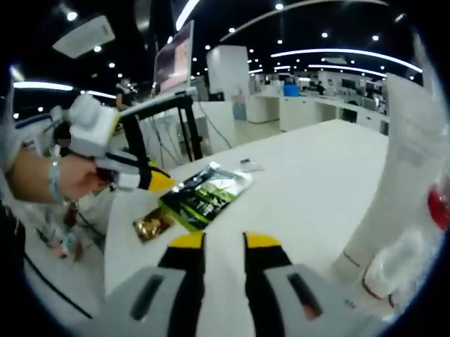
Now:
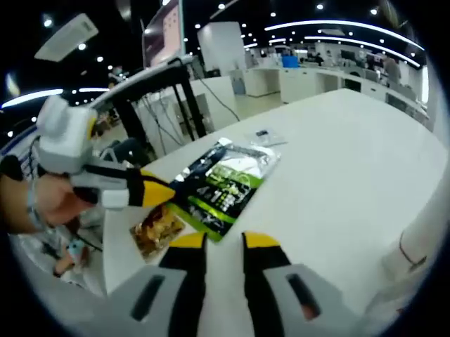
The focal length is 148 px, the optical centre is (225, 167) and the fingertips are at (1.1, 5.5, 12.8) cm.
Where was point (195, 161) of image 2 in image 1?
[189, 178]
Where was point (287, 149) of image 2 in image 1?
[263, 175]
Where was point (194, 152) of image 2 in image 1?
[189, 170]
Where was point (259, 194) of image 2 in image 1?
[231, 207]
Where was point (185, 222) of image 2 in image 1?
[176, 221]
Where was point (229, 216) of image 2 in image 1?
[207, 219]
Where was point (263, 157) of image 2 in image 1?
[241, 180]
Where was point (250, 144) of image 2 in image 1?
[233, 169]
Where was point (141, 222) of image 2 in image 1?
[142, 218]
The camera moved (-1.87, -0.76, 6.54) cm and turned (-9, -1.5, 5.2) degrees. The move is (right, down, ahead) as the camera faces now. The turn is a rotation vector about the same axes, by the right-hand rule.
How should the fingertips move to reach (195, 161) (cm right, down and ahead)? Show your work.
In image 1: (189, 178)
Lens distortion: small
Corrected for the turn = (189, 178) rotated by (9, 1.5, -5.2) degrees = (193, 158)
Disparity in y = 158 - 161 = -3 px, too small to triangulate
Estimated depth ≈ 23.8 cm
Right of the camera = (x - centre x) · depth / focal length = (195 - 225) · 23.8 / 148 = -4.8 cm
Down from the camera = (y - centre y) · depth / focal length = (161 - 167) · 23.8 / 148 = -1.0 cm
From the fingertips = (right, down, depth) - fingertips = (-4.8, -1.0, 23.8) - (1.1, 5.5, 12.8) = (-5.9, -6.5, 11.0) cm
Is that point where the fingertips would close? no
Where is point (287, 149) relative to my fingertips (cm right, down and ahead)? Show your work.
In image 1: (263, 175)
Lens distortion: too large to triangulate
Estimated depth ≈ 21.8 cm
Right of the camera ≈ 9.9 cm
Down from the camera ≈ -2.8 cm
From the fingertips = (right, down, depth) - fingertips = (9.9, -2.8, 21.8) - (1.1, 5.5, 12.8) = (8.8, -8.3, 9.0) cm
Is that point where the fingertips would close? no
